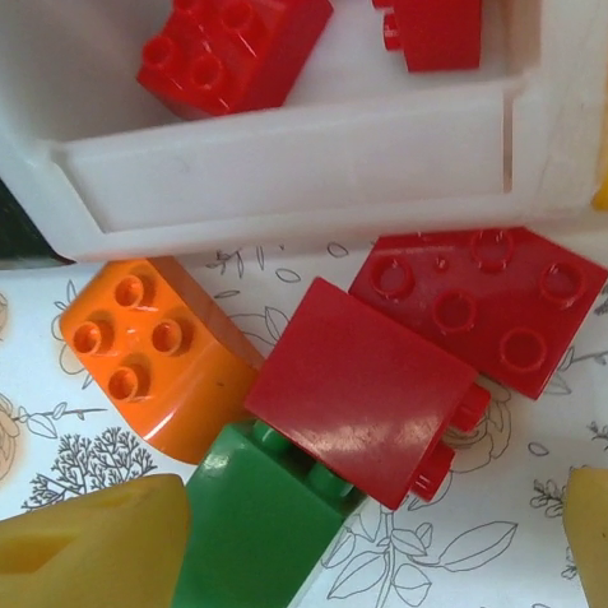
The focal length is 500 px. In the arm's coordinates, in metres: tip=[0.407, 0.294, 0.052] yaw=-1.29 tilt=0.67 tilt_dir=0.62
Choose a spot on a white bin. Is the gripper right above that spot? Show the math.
White bin: pixel (289, 167)
Where the gripper would land: (379, 493)
Gap right in the image ~ -0.015 m
Gap up in the image ~ 0.063 m
Image right, in the arm's axes = (cos(yaw), sin(yaw)) = (cos(-1.29), sin(-1.29)) = (0.277, -0.961)
Image up, in the arm's axes = (-sin(yaw), cos(yaw)) = (0.961, 0.277)
Move = gap right * image right + gap up * image up = -0.015 * (0.277, -0.961) + 0.063 * (0.961, 0.277) = (0.056, 0.032) m
New position = tip + move = (0.407, 0.294) + (0.056, 0.032) = (0.463, 0.326) m
Length of the move = sqrt(0.056**2 + 0.032**2) = 0.064 m
Lined up (within 0.02 m)? 0.064 >= 0.02, so no
